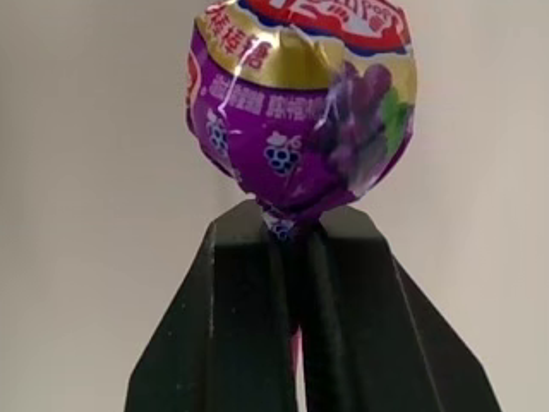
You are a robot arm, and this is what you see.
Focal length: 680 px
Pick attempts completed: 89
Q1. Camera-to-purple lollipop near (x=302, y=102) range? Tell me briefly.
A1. 7.3 cm.

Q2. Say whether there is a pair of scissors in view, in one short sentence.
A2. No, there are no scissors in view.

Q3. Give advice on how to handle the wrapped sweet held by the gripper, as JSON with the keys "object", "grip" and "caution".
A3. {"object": "wrapped lollipop", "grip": "hold it gently but firmly at the base of the head or by the stick", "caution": "avoid squeezing hard enough to crack the candy or tear the wrapper"}

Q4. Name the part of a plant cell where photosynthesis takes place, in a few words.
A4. The chloroplast

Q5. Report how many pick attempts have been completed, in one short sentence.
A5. 89 pick attempts have been completed.

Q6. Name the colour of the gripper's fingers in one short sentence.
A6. The gripper's fingers are black.

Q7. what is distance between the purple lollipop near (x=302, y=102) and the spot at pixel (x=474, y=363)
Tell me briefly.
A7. Just about 3.2 cm.

